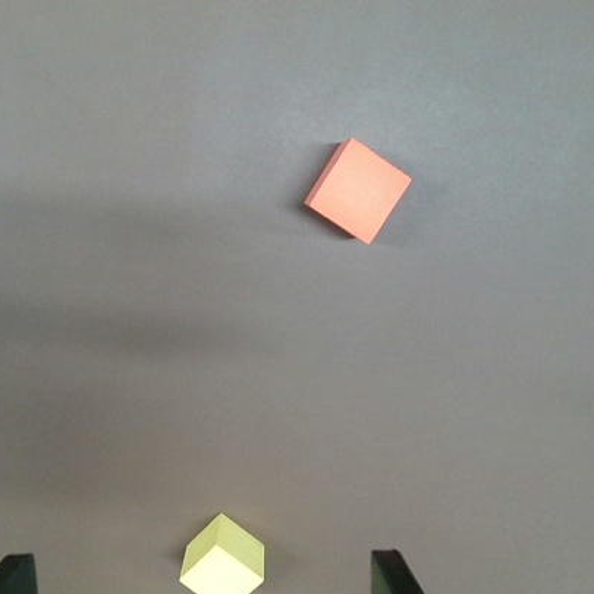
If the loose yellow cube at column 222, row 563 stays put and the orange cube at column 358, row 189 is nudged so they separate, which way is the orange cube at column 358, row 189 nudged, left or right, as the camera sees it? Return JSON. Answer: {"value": "right"}
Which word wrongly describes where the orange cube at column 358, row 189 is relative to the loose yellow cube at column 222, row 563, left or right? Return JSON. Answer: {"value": "left"}
